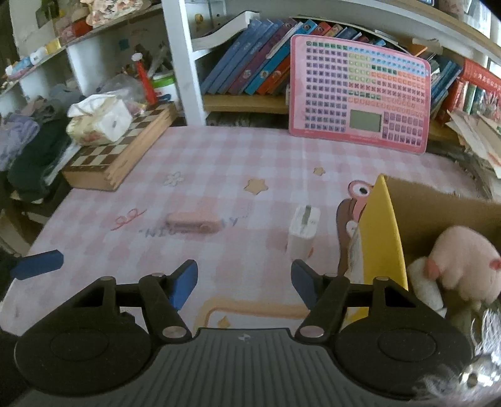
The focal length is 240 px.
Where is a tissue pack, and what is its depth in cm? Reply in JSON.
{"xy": [99, 121], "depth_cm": 36.1}
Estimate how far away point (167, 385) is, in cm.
3.7
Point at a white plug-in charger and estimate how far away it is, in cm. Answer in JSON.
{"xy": [303, 233], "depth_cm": 23.2}
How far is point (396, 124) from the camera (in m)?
0.384
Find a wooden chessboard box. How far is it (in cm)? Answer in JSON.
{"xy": [121, 157], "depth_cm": 38.3}
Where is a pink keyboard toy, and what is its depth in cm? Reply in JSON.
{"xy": [360, 97], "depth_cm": 38.3}
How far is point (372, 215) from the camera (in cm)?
19.3
